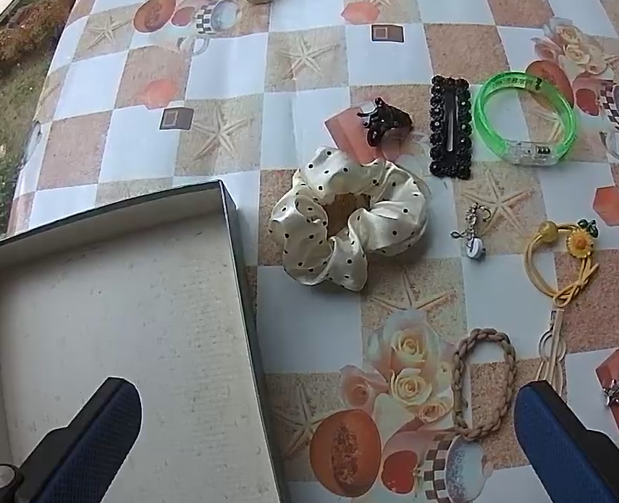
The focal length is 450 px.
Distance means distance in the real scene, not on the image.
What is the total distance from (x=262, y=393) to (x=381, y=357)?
0.074 m

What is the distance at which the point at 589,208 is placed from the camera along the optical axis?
0.267 meters

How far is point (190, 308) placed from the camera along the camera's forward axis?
10.71 inches

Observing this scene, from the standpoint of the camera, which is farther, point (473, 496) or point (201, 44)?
point (201, 44)

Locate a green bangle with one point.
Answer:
[525, 119]

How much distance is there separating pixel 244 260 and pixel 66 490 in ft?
0.714

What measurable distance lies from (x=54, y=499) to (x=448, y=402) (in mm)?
226

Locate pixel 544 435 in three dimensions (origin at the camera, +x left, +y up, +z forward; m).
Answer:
(-0.054, -0.042, 0.086)

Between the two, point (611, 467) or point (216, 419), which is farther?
point (216, 419)

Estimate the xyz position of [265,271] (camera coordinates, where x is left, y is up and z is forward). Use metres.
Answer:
(0.028, -0.012, 0.280)

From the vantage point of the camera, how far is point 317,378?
0.257 metres

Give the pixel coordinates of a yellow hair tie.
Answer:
(563, 258)

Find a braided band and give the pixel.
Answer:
(481, 381)

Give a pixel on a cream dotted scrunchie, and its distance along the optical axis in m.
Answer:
(348, 228), 0.264 m

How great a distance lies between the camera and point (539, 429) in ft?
0.294

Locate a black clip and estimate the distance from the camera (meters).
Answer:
(447, 126), 0.289 meters

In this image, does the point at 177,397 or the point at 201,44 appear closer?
the point at 177,397

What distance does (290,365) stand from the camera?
0.261 m

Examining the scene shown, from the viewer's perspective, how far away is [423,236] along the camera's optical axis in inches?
10.85

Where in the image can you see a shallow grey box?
(148, 394)

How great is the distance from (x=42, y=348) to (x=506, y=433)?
0.314 metres

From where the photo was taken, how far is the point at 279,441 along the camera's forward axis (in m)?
0.249

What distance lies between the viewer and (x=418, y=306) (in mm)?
263
